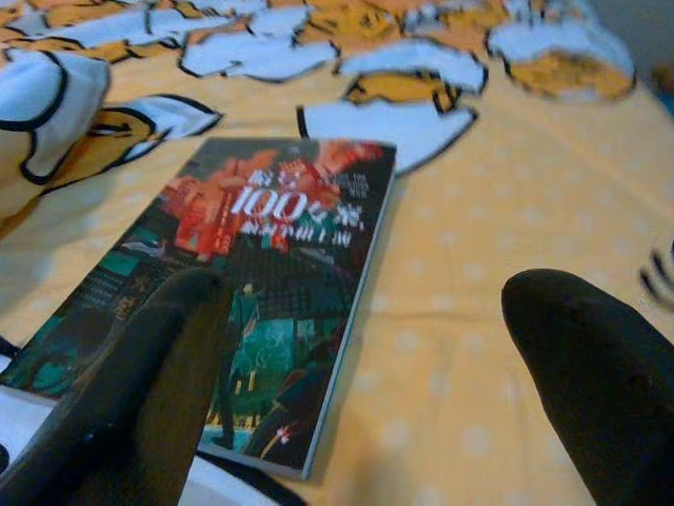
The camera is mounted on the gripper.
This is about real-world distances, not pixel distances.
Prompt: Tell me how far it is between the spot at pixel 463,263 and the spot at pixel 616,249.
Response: About 8.8 centimetres.

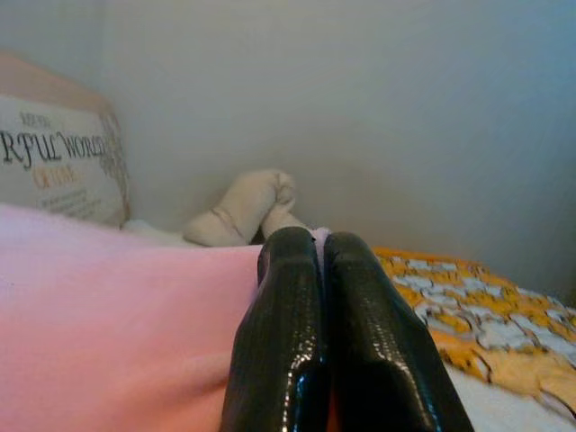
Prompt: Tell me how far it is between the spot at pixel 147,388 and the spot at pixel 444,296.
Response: About 118.7 centimetres.

